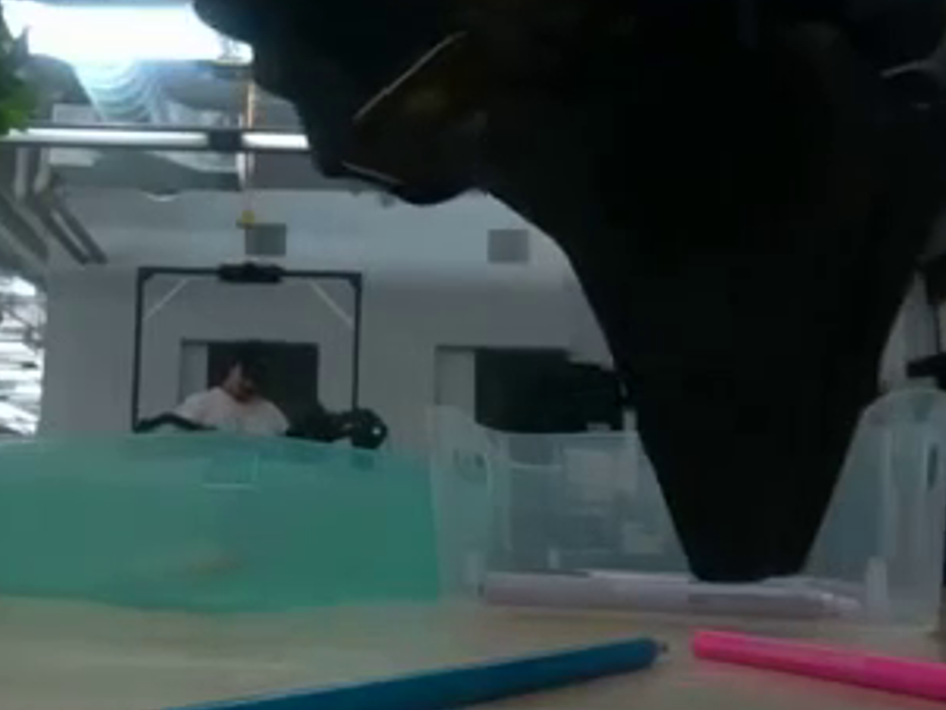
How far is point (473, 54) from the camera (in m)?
0.197
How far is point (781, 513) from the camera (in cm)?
17.1
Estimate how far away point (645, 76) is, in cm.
13.7
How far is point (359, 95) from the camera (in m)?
0.199
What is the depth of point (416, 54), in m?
0.190
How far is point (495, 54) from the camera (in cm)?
19.9
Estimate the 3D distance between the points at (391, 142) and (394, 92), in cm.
1.6
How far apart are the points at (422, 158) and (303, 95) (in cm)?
3.1
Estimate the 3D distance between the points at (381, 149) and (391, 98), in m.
0.016
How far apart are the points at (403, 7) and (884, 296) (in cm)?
9.9
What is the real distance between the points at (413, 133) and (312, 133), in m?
0.022
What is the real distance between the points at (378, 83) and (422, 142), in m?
0.026
